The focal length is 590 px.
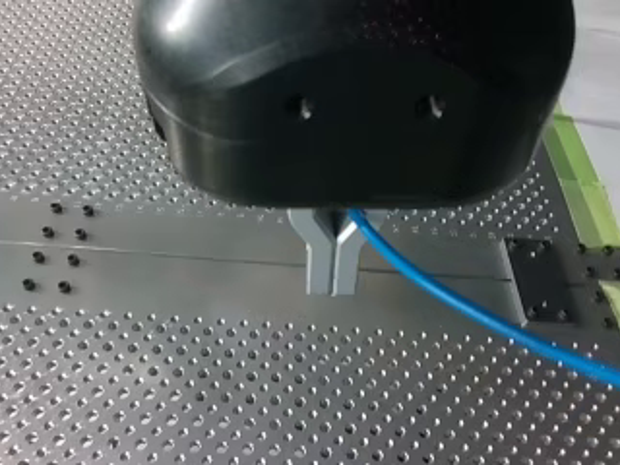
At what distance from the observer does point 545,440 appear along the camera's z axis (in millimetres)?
479

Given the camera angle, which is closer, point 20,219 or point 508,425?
point 508,425

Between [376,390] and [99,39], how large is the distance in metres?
0.558

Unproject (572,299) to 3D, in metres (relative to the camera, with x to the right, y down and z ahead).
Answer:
(0.251, 0.064, 0.574)

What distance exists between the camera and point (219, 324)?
1.677 feet

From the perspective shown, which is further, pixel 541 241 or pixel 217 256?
pixel 541 241

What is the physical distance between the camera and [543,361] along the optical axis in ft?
1.721

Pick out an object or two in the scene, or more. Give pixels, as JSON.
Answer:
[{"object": "blue cable", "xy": [493, 324]}]

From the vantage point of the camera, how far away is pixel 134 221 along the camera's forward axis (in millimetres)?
567

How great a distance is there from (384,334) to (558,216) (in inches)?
10.22

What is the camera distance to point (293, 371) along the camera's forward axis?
1.594 feet

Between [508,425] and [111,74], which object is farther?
[111,74]

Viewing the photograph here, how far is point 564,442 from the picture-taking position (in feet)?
1.573

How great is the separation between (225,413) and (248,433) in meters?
0.024

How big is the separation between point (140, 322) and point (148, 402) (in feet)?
0.240

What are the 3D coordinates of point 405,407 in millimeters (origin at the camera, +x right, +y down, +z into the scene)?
(78, 143, 479)

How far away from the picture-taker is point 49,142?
621mm

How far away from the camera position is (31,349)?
0.469 m
